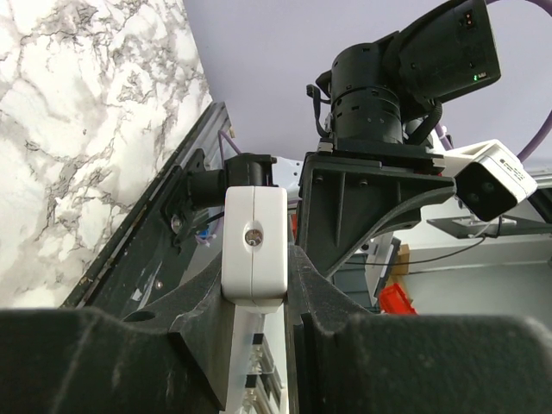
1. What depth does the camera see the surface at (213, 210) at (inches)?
25.1 inches
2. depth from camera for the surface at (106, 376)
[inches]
1.6 inches
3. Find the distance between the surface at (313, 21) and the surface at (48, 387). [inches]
29.4 inches
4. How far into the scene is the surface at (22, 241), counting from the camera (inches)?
10.6 inches
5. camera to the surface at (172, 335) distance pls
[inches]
2.2 inches
